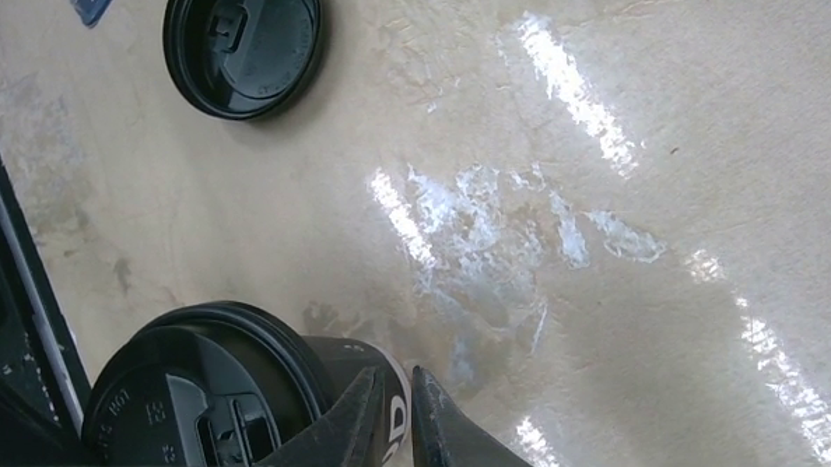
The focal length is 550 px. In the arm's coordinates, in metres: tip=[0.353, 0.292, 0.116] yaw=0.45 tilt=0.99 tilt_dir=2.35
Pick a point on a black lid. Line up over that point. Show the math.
Black lid: at (241, 32)
Where the gripper would land: (501, 362)
Error right in the image ~ -0.134 m
Error up in the image ~ 0.173 m
Image right, in the arm's axes = (cos(yaw), sin(yaw)) = (cos(0.45), sin(0.45)) = (0.900, 0.435)
Image up, in the arm's axes = (-sin(yaw), cos(yaw)) = (-0.435, 0.900)
Move = error right * image right + error up * image up = -0.134 * (0.900, 0.435) + 0.173 * (-0.435, 0.900) = (-0.196, 0.097) m
New position = tip + move = (0.353, 0.292) + (-0.196, 0.097) = (0.157, 0.389) m
Length of the move = sqrt((-0.196)**2 + 0.097**2) = 0.219 m
Lined up before the move (within 0.02 m)? 0.219 >= 0.02, so no
